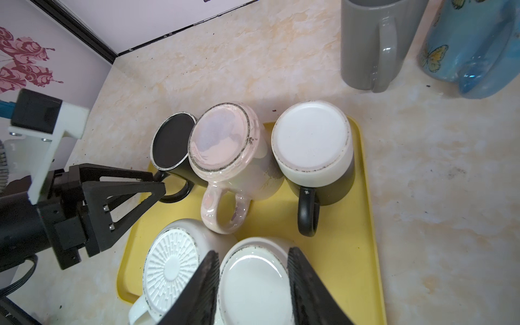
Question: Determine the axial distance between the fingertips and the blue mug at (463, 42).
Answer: 5.8in ahead.

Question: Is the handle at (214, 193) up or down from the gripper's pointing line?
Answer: For pointing at the handle at (214, 193), the required vertical shift in the gripper's frame is down.

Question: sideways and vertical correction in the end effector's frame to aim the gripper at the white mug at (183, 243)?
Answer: You'd move 2.8in to the left and 3.0in down.

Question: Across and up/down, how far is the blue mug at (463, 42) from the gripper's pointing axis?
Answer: The gripper should go 8.5in to the right and 3.9in up.

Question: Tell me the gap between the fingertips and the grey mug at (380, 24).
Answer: Around 8.9in, I'd say.

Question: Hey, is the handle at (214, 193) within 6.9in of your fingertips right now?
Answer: yes

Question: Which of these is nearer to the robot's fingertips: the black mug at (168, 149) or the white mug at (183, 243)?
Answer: Closest is the white mug.

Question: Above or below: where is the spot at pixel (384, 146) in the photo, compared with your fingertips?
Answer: The spot at pixel (384, 146) appears above the fingertips in the photo.

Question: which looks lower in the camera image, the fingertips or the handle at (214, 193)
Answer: In the camera image, the fingertips appear lower than the handle at (214, 193).

